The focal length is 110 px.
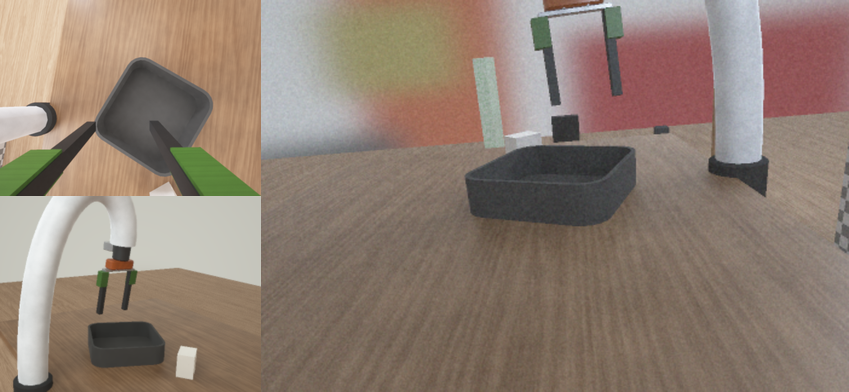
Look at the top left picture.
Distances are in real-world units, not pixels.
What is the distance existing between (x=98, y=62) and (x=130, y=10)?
0.174 metres

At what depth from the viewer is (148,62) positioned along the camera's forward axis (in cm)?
25.4

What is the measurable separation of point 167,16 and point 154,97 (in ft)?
0.746

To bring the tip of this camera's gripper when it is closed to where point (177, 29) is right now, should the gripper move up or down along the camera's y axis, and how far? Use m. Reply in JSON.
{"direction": "up", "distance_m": 0.231}

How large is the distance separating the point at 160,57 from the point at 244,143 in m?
0.311

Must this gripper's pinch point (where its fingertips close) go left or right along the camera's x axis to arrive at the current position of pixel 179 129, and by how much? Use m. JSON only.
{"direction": "right", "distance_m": 0.140}

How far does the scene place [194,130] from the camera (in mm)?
247

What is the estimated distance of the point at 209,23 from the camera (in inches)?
11.91

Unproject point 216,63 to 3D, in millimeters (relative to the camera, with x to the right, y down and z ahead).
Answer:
(230, -92, 296)

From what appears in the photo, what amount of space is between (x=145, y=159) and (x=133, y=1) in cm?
42.5

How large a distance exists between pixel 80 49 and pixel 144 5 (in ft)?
0.723

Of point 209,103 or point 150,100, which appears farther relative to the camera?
point 150,100

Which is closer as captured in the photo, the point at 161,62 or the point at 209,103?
the point at 209,103

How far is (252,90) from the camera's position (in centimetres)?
28.8

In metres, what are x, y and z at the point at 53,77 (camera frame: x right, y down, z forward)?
(-0.762, -0.199, 1.088)

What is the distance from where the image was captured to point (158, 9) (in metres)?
0.311

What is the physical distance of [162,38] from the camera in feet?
1.004

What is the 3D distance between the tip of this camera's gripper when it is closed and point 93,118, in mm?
168

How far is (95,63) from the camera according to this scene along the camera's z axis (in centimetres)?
31.1

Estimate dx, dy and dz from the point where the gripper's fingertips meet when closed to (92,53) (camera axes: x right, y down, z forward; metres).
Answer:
(-0.097, -0.166, 0.150)

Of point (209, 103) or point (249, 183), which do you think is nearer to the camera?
point (209, 103)

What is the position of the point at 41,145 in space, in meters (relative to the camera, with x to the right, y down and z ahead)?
(-0.858, 0.451, 1.057)

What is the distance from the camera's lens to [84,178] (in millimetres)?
295

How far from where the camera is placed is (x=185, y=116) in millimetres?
289

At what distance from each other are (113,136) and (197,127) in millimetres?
197
